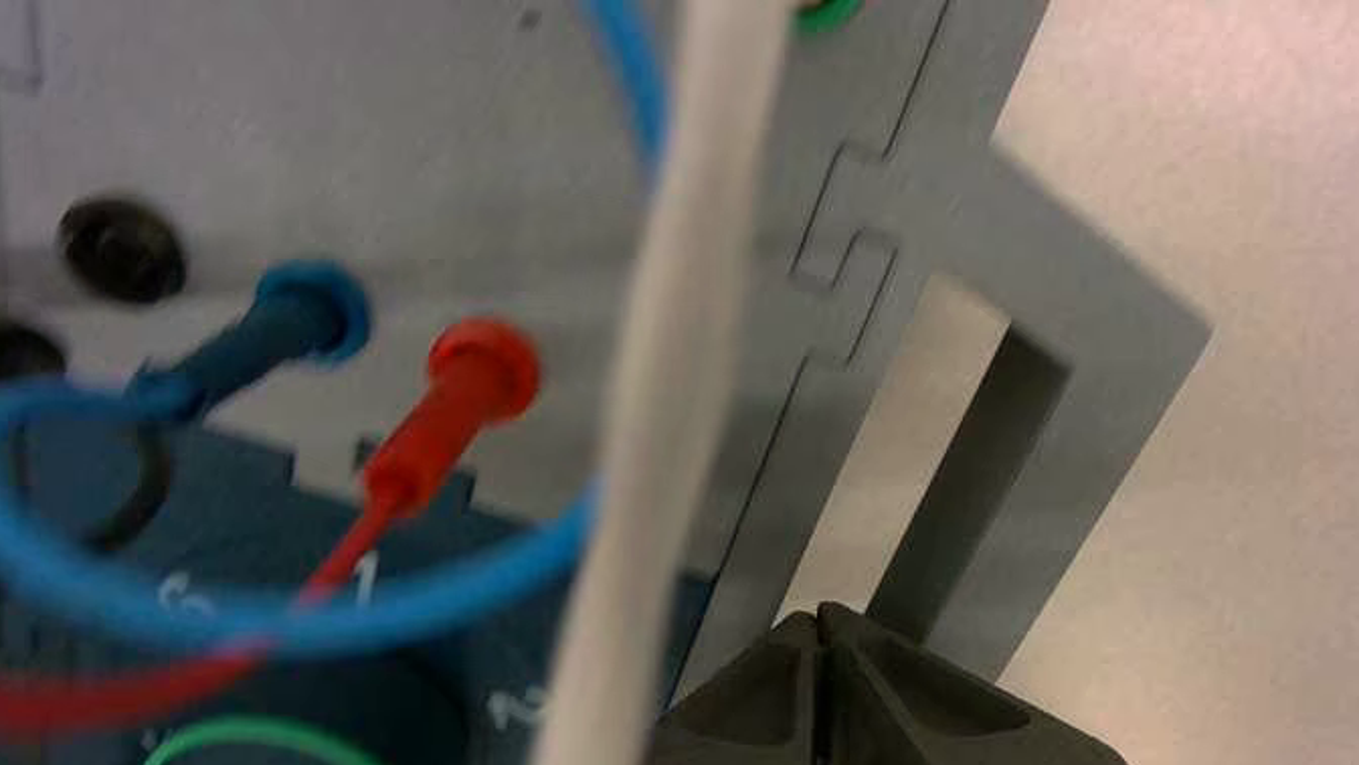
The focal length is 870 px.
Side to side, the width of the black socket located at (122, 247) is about 1.7 cm.
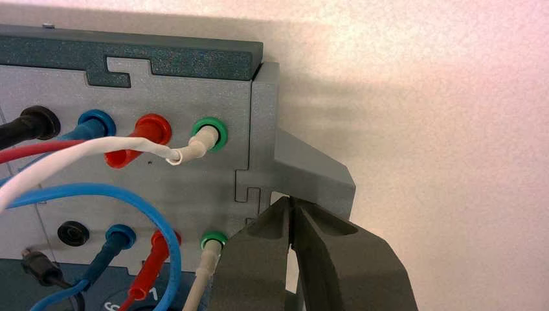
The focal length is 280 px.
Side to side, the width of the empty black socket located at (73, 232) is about 1.7 cm.
